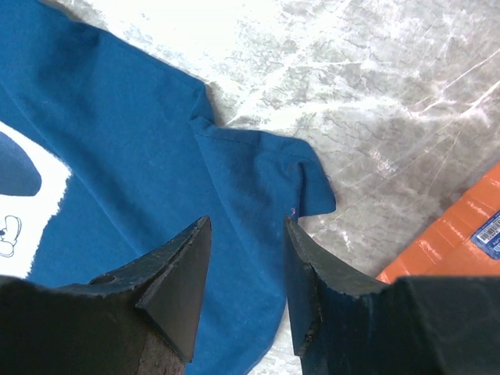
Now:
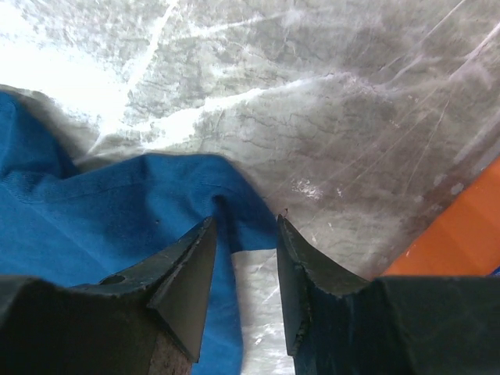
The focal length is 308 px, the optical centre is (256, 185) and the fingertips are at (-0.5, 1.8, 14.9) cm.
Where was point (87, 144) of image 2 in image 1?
[228, 119]
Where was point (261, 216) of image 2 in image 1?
[325, 186]
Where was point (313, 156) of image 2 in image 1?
[366, 153]
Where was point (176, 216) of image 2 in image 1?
[270, 173]
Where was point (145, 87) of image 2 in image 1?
[274, 90]
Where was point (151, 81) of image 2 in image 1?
[278, 87]
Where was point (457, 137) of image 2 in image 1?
[466, 158]
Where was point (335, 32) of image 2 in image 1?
[391, 76]
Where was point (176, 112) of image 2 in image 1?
[286, 108]
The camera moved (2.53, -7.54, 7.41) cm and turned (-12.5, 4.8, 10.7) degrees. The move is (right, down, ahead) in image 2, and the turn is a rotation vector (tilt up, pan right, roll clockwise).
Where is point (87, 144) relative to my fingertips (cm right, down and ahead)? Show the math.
Match in image 1: (228, 119)
Lens distortion: small
Corrected for the turn = (228, 119) rotated by (12.5, -4.8, -10.7) degrees = (179, 53)
Parallax in x = 179 - 87 = 92 px
Pixels from centre = 179 - 256 = -77 px
Depth = (focal length * move right - pixels from centre * move ahead) / parallax = (308 * 2.53 - (-77) * 7.41) / 92 = (779.24 - (-570.57)) / 92 = 1349.81 / 92 = 14.7 cm
Right of the camera = (x - centre x) * depth / focal length = (87 - 256) * 14.7 / 308 = -8.1 cm
Down from the camera = (y - centre y) * depth / focal length = (144 - 185) * 14.7 / 308 = -2.0 cm
Offset = (right, down, depth) - fingertips = (-8.1, -2.0, 14.7) - (-0.5, 1.8, 14.9) = (-7.6, -3.8, -0.2) cm
Is that point where the fingertips would close? no
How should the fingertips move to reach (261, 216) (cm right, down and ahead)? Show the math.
Match in image 1: (325, 186)
Lens distortion: small
Corrected for the turn = (325, 186) rotated by (12.5, -4.8, -10.7) degrees = (293, 108)
Parallax in y = 108 - 216 = -108 px
Pixels from centre = 108 - 185 = -77 px
Depth = (focal length * move down - pixels from centre * move ahead) / parallax = (308 * (-7.54) - (-77) * 7.41) / (-108) = (-2322.32 - (-570.57)) / (-108) = -1751.75 / (-108) = 16.2 cm
Right of the camera = (x - centre x) * depth / focal length = (261 - 256) * 16.2 / 308 = 0.3 cm
Down from the camera = (y - centre y) * depth / focal length = (216 - 185) * 16.2 / 308 = 1.6 cm
Offset = (right, down, depth) - fingertips = (0.3, 1.6, 16.2) - (-0.5, 1.8, 14.9) = (0.8, -0.2, 1.3) cm
Is that point where the fingertips would close? maybe
